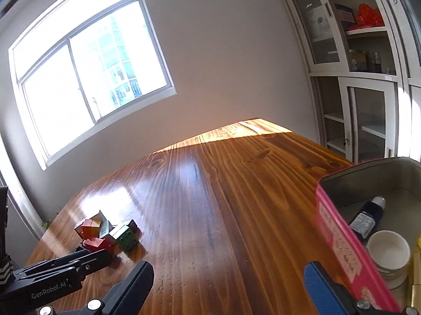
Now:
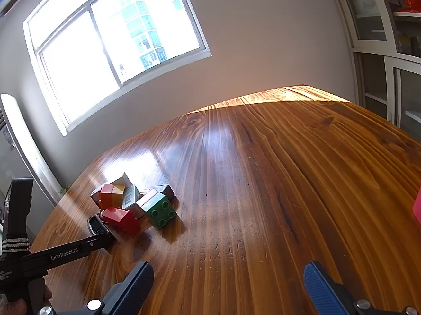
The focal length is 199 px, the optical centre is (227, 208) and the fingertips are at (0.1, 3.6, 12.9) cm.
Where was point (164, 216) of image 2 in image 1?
[129, 242]
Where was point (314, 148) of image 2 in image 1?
[243, 182]
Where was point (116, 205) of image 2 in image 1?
[94, 235]
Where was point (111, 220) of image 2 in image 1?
[92, 246]
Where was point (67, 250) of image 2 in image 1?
[59, 270]
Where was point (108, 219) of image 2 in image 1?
[89, 246]
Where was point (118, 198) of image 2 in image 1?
[96, 230]
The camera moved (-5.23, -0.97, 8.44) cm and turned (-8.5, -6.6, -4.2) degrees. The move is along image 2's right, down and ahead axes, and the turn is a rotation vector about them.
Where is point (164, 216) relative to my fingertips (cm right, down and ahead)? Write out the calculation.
Match in image 1: (129, 242)
Lens distortion: too large to triangulate
Depth ~ 23.3 cm
Right of the camera ~ -7.7 cm
Down from the camera ~ 1.0 cm
Offset = (right, down, depth) - fingertips = (-7.7, 1.0, 23.3) - (0.1, 3.6, 12.9) = (-7.8, -2.6, 10.4) cm
Is that point where the fingertips would close? no
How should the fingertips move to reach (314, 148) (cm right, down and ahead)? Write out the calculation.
Match in image 1: (243, 182)
Lens distortion: too large to triangulate
Depth ~ 26.6 cm
Right of the camera ~ 12.9 cm
Down from the camera ~ -8.9 cm
Offset = (right, down, depth) - fingertips = (12.9, -8.9, 26.6) - (0.1, 3.6, 12.9) = (12.8, -12.5, 13.7) cm
Is that point where the fingertips would close? no
